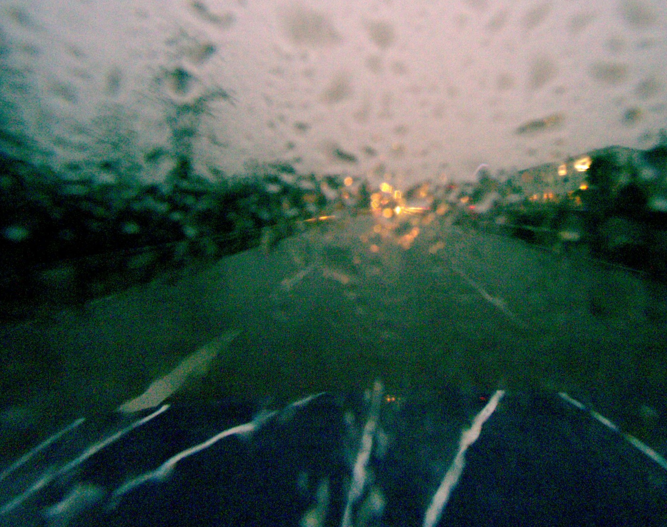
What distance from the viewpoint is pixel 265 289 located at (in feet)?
26.6

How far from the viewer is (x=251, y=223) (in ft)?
99.9

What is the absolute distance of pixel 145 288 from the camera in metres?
9.27

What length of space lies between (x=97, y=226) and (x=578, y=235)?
1831 cm

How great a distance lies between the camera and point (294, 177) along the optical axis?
200ft

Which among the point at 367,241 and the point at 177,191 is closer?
the point at 367,241

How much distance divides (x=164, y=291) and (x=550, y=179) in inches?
3252

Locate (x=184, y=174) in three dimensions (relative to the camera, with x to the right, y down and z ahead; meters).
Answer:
(-10.79, -6.61, 27.38)

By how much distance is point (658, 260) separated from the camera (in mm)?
7962

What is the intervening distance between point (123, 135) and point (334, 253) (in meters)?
61.6

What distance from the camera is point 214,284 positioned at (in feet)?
30.0

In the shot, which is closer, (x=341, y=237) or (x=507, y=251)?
(x=507, y=251)

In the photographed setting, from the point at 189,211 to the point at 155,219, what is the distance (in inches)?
283

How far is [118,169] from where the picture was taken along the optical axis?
6319cm

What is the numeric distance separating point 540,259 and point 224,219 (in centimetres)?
2302

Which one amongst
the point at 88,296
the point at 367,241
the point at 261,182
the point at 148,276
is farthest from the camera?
the point at 261,182

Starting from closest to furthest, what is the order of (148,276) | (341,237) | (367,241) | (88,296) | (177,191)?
(88,296)
(148,276)
(367,241)
(341,237)
(177,191)

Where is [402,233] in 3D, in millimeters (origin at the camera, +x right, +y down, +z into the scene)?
(4190, -1754, 21074)

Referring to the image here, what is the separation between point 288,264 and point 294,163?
183 ft

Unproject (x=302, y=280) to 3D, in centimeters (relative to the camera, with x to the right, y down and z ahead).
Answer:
(-68, 37, 890)

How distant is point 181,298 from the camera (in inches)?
311

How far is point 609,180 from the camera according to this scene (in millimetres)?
53504

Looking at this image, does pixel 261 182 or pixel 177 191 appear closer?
pixel 177 191
